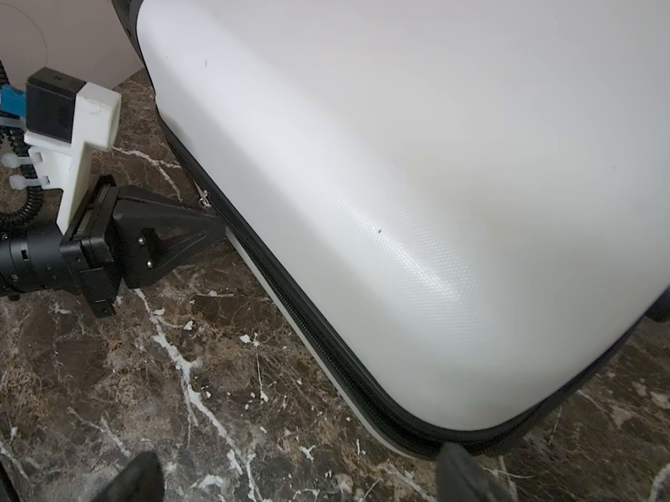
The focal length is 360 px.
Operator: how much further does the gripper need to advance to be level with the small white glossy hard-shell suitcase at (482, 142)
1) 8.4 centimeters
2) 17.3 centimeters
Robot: 1
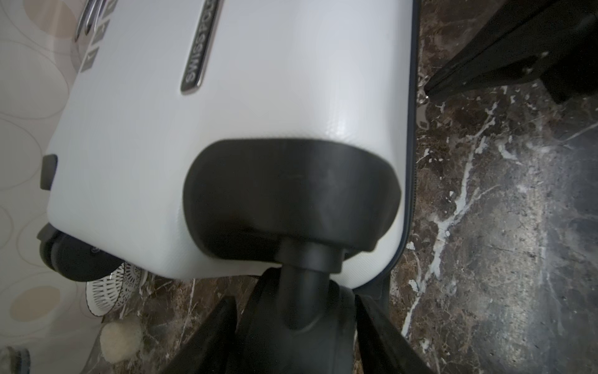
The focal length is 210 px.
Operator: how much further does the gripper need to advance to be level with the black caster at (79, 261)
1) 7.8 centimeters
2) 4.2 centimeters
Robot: 1
